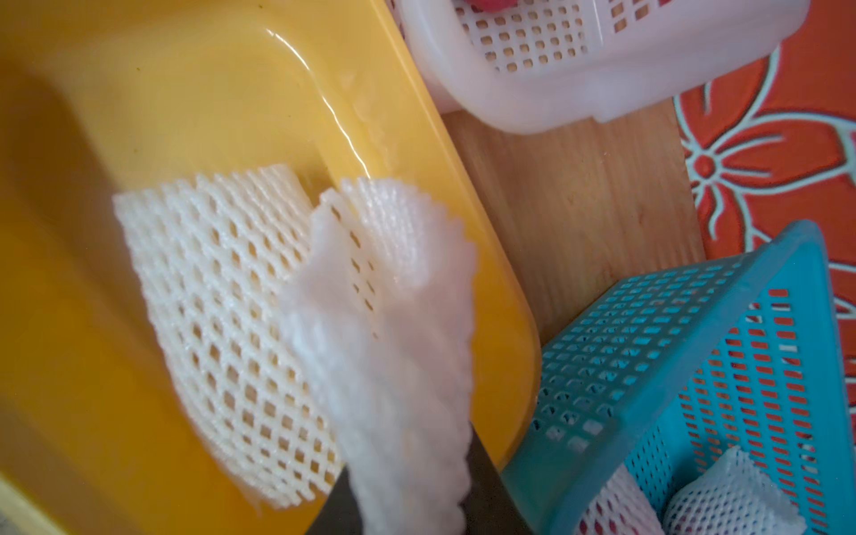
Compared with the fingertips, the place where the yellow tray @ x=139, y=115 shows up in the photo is higher.
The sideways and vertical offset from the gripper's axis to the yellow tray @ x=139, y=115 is 12.4 centimetres to the left and 8.2 centimetres up.
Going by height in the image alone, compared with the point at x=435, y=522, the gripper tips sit higher.
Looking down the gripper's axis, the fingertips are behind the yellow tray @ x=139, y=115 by 8.0 centimetres.
